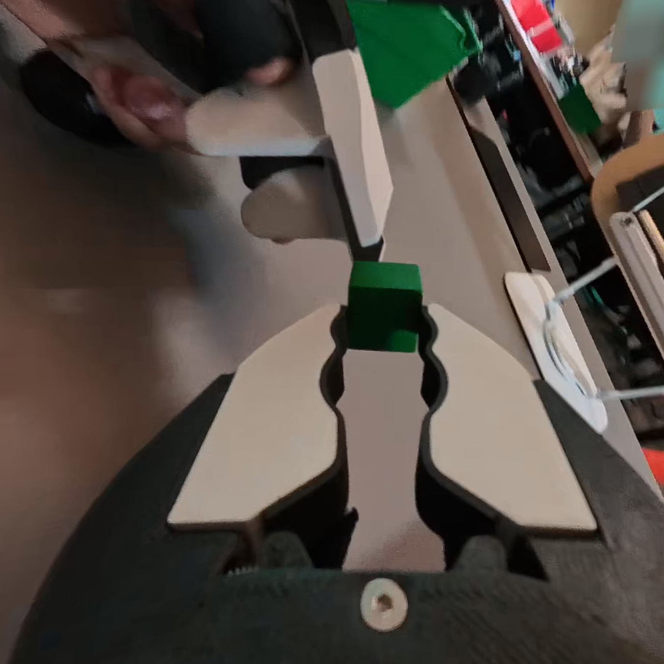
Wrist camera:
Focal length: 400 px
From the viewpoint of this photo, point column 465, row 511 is 7cm away.
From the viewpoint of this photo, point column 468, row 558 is 6cm away.
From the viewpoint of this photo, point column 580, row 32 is 156cm away.
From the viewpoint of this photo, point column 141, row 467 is 8cm away.
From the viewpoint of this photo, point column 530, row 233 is 60cm away.
